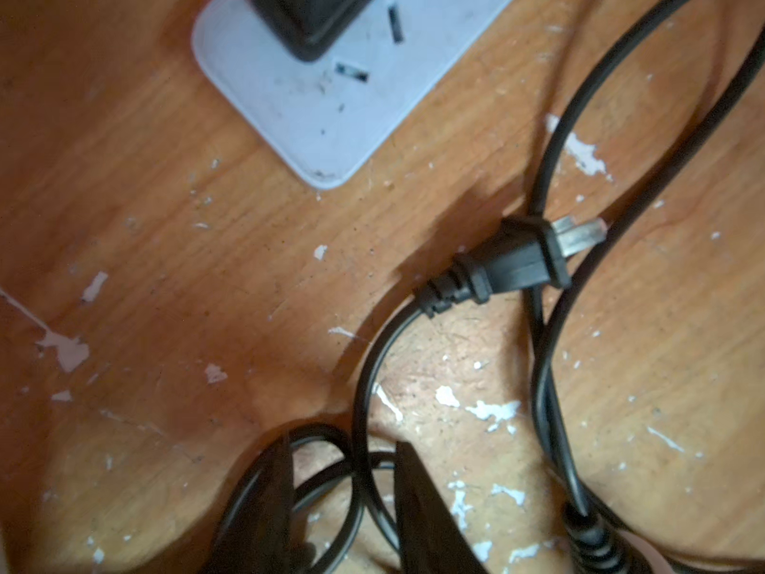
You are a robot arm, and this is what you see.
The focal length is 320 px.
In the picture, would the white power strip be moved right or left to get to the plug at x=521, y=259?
Right.
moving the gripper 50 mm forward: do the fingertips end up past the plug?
Yes.
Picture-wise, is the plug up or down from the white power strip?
Down.
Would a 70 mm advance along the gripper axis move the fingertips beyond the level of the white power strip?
Yes.
